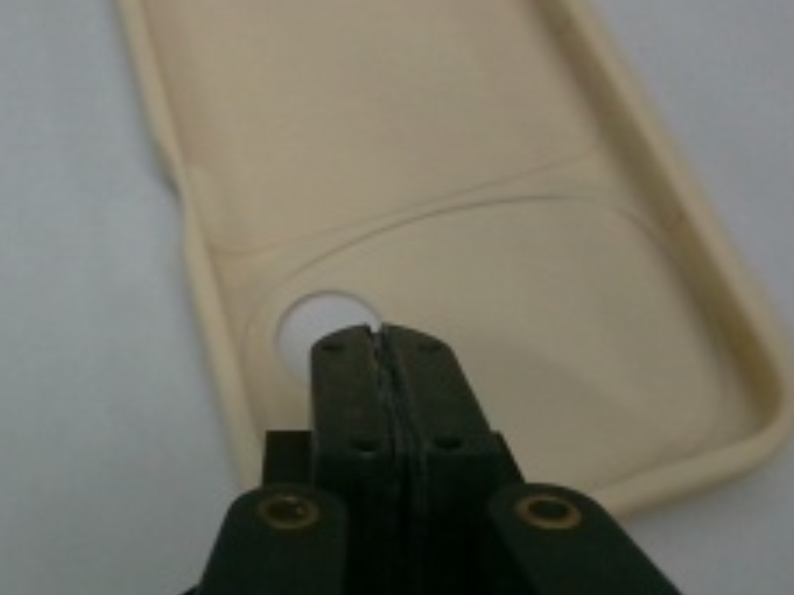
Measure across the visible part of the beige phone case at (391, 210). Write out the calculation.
Actual size ≈ 8.7 cm
Opposite edges: (189, 262), (666, 140)
Size in the image = √((666 − 189)² + (262 − 140)²) = 492 px
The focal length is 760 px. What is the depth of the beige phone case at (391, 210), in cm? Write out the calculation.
Distance from the camera = focal length × actual size ÷ size in the image = 760 × 8.7 ÷ 492 = 13.4 cm
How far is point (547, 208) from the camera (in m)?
0.13
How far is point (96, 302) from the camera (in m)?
0.13
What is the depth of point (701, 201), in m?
0.13
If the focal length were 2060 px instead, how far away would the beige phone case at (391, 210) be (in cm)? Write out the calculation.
Distance from the camera = focal length × actual size ÷ size in the image = 2060 × 8.7 ÷ 492 = 36.4 cm
